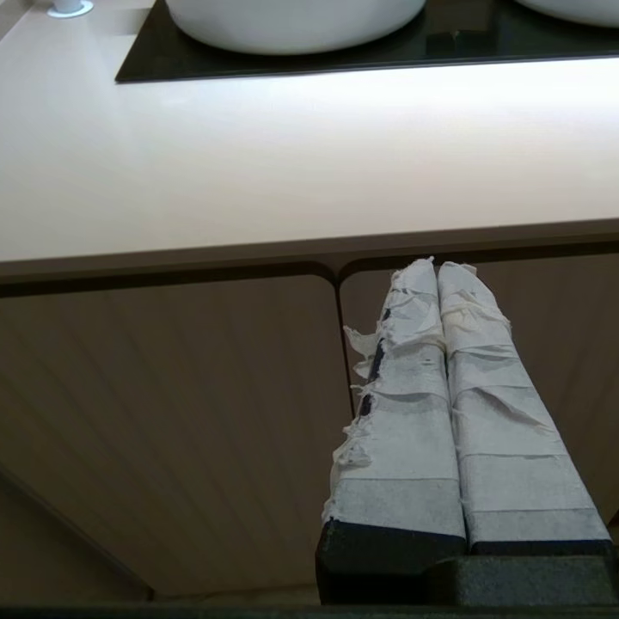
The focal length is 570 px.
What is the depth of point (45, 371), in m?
0.539
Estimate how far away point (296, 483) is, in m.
0.764
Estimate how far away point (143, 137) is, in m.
0.552
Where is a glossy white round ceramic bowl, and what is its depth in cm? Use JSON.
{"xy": [253, 27], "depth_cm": 61.5}
